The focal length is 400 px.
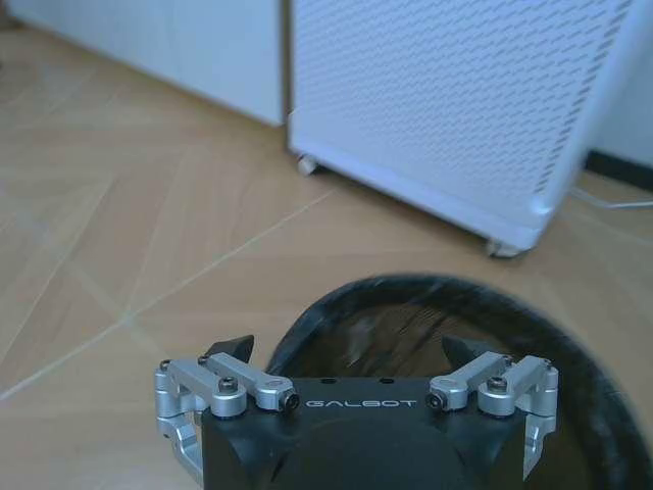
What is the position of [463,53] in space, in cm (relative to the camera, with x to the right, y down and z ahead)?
(19.6, -28.9, 58.2)

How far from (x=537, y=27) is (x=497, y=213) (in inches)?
11.08

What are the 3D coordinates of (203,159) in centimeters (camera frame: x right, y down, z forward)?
(-31.0, -22.6, 98.6)

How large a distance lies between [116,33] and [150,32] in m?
0.198

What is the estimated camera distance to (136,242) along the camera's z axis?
74.3 centimetres

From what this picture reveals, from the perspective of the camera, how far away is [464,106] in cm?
62.0

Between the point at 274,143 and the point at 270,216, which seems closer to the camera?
the point at 270,216

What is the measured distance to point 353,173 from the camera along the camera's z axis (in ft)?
2.747

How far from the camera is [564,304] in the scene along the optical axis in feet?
2.201

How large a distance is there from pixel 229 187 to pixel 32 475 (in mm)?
610

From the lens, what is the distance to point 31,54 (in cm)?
153.6

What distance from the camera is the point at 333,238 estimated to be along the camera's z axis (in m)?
0.779

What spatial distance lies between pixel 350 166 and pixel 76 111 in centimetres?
89.2

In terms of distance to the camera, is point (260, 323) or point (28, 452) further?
point (260, 323)

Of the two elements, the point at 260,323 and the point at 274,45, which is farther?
the point at 274,45

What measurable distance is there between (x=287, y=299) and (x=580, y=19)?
0.544m

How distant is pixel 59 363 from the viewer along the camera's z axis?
543 mm

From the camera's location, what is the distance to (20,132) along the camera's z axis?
1.062m

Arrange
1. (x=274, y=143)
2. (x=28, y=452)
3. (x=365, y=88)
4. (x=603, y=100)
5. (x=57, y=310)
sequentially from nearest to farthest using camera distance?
(x=28, y=452) → (x=603, y=100) → (x=57, y=310) → (x=365, y=88) → (x=274, y=143)

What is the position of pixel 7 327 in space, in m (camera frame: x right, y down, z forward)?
(-0.477, 0.112, 0.588)

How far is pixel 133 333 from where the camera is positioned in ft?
1.927

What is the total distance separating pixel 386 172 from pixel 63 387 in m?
0.624

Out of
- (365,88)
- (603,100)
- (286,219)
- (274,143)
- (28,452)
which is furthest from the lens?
(274,143)
